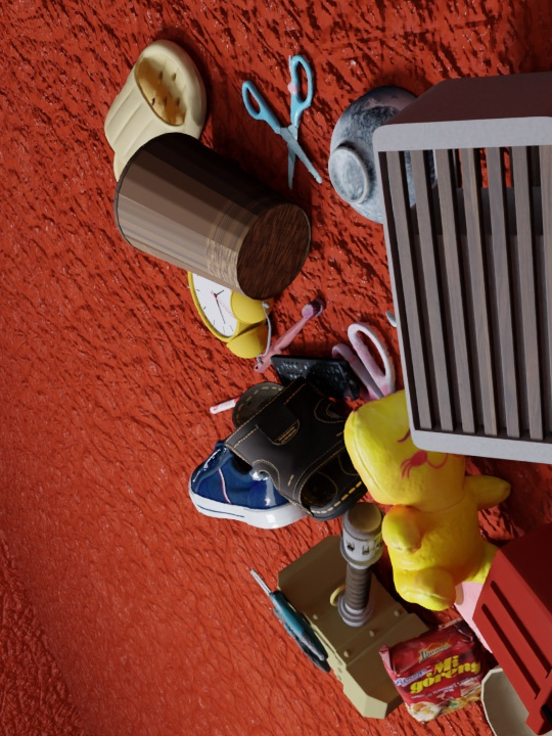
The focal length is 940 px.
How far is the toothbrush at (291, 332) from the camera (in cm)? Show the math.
Edges: (322, 299), (254, 370)
True size parallel to the image plane: about 10.8 cm
Apparent size = sqrt((322 - 254)^2 + (370 - 299)^2) = 98 px
Depth = focal length * true size / apparent size = 940 * 10.8 / 98 = 103.6 cm
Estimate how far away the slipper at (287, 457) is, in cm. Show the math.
Edges: (259, 407), (360, 499)
True size parallel to the image plane: about 13.6 cm
Apparent size = sqrt((360 - 259)^2 + (499 - 407)^2) = 137 px
Depth = focal length * true size / apparent size = 940 * 13.6 / 137 = 93.3 cm
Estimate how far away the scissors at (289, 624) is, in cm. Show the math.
Edges: (251, 568), (330, 669)
True size parallel to the image plane: about 14.3 cm
Apparent size = sqrt((330 - 251)^2 + (669 - 568)^2) = 128 px
Depth = focal length * true size / apparent size = 940 * 14.3 / 128 = 105.0 cm
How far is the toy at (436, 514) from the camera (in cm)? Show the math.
Edges: (382, 397), (453, 605)
True size parallel to the image plane: about 19.4 cm
Apparent size = sqrt((453 - 382)^2 + (605 - 397)^2) = 220 px
Depth = focal length * true size / apparent size = 940 * 19.4 / 220 = 82.9 cm
